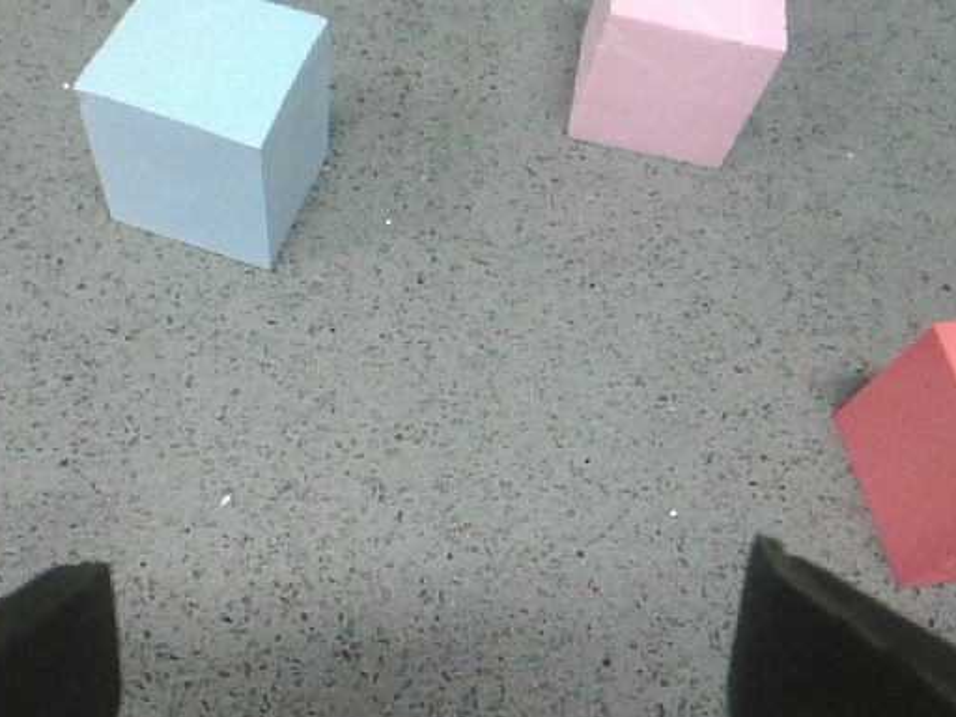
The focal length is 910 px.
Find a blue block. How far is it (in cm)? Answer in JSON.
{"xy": [202, 92], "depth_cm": 27.8}
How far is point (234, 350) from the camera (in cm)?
30.7
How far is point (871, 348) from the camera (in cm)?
33.4
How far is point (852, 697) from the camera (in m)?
0.083
